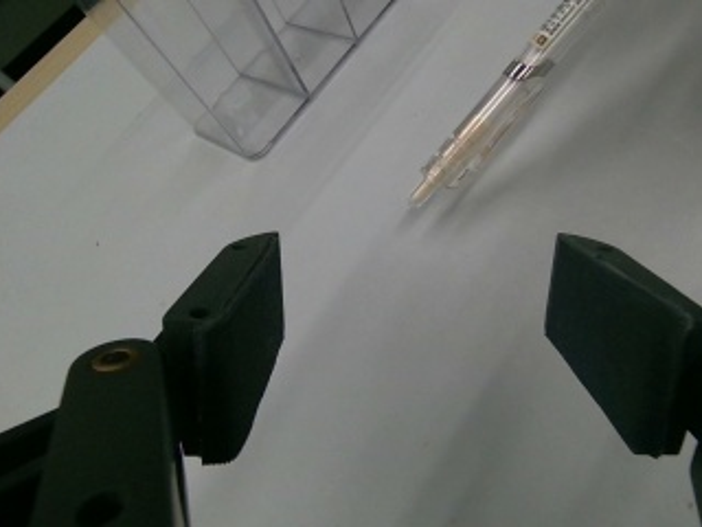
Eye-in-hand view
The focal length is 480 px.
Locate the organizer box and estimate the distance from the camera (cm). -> <251, 66>, 20.9 cm
